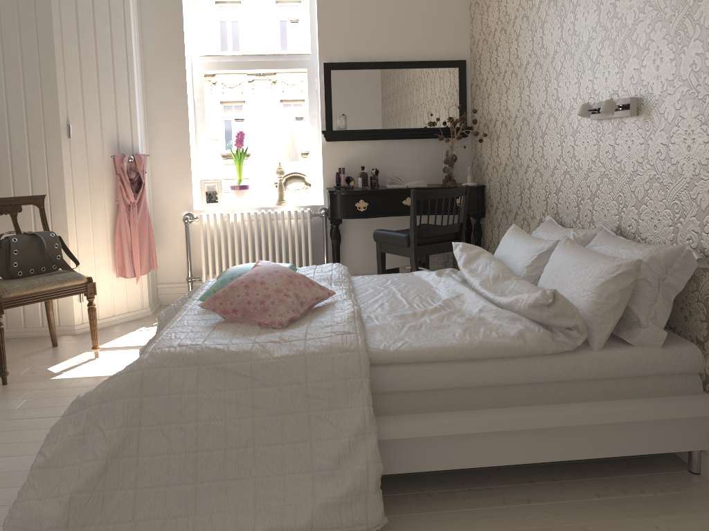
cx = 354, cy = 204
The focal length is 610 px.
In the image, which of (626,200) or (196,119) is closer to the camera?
(626,200)

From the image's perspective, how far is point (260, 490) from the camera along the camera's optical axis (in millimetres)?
1699

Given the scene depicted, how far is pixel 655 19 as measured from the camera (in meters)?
2.19

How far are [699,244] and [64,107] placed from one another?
345 cm

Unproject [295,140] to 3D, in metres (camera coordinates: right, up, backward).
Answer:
(-0.43, 0.47, -4.49)

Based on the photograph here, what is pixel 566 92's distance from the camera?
294cm

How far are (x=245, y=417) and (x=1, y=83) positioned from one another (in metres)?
2.93

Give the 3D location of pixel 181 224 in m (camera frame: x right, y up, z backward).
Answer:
(-1.27, -0.15, -4.47)

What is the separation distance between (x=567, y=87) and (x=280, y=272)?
1.67 meters

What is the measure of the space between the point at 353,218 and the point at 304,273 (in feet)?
4.48

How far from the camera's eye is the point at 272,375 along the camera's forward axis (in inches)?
71.1

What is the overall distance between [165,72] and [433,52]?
194 cm

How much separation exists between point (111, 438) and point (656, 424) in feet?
5.43

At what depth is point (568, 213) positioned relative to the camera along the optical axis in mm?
2964

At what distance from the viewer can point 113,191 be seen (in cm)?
399

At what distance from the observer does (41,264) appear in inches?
129

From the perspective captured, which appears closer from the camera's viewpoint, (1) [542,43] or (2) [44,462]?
(2) [44,462]

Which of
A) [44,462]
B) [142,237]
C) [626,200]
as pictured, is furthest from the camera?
[142,237]

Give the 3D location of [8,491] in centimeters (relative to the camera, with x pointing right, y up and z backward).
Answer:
(-115, -96, -204)

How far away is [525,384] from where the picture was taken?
195 centimetres

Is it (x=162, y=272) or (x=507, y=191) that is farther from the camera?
(x=162, y=272)

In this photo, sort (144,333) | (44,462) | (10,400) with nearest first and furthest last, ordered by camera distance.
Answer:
(44,462), (10,400), (144,333)

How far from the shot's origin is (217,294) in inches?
86.7
